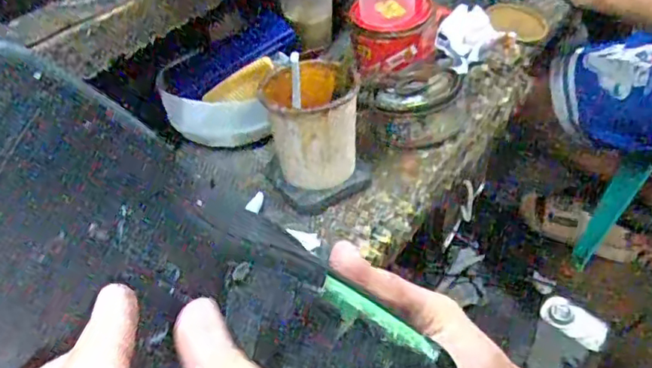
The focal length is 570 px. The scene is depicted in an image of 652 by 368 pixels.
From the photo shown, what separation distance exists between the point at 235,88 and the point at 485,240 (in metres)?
0.822

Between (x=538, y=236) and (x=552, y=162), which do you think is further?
(x=538, y=236)

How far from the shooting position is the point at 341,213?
0.560 metres

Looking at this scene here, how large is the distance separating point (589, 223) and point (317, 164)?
0.893m

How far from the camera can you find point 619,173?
111.0 centimetres

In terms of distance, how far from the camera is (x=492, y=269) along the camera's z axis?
1.240 m

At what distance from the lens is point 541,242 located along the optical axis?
4.109 feet

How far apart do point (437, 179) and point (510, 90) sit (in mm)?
176

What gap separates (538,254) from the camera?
1.246 meters

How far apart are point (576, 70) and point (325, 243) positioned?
2.078ft

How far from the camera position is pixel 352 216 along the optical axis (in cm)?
55.8

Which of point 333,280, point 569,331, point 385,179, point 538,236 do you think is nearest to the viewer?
point 333,280

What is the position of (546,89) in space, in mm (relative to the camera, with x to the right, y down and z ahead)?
(391, -168, 1017)

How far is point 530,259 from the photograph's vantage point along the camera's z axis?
4.088 feet

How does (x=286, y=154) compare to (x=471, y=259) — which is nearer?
(x=286, y=154)

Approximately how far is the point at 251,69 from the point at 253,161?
0.104m

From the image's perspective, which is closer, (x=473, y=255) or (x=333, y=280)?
(x=333, y=280)

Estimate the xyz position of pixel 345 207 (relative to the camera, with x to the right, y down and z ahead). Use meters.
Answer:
(0.020, 0.023, 0.565)

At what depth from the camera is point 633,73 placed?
0.944 m

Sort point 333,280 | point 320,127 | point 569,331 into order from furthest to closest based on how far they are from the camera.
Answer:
point 569,331
point 320,127
point 333,280

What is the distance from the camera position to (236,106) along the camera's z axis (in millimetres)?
615

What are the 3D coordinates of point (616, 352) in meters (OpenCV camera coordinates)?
(0.470, 0.273, 0.928)

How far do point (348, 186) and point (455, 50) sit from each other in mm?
264
